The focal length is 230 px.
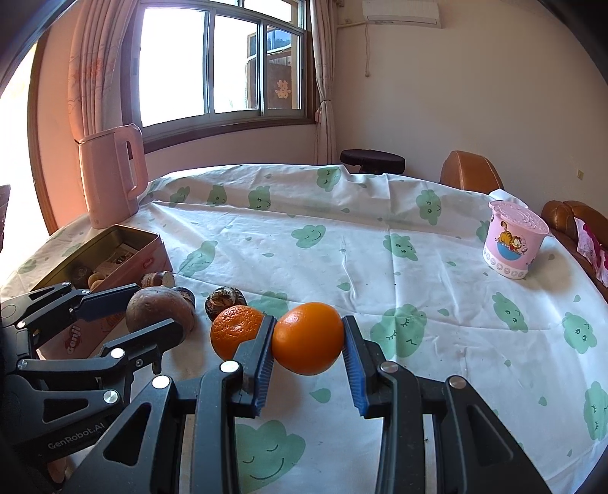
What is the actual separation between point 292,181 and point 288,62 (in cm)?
213.2

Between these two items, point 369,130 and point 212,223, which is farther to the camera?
point 369,130

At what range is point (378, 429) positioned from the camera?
11.4 cm

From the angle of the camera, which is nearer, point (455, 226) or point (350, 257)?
point (350, 257)

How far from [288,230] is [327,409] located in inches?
9.64

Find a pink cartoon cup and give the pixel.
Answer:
[515,245]

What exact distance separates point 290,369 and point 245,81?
1.954 m

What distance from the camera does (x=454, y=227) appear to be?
12.38 inches

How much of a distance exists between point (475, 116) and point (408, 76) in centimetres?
74.6

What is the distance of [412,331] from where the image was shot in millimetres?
177

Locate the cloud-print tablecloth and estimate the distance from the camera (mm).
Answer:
(380, 289), 223 mm

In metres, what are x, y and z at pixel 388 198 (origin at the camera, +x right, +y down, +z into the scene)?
(0.128, -0.098, 0.341)

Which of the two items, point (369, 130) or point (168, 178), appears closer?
point (168, 178)

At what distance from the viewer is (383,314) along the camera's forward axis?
7.70 inches

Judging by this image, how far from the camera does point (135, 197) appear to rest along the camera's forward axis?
0.398m

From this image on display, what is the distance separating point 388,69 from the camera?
63.27 inches

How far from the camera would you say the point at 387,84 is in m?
1.710

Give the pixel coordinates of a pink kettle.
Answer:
(112, 177)

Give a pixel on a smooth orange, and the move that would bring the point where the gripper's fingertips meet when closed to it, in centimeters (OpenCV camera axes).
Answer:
(308, 337), offset (0.0, -0.4, -3.4)

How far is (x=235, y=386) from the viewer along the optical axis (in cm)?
7.0

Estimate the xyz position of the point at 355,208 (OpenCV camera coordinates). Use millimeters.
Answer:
(74, -83, 347)
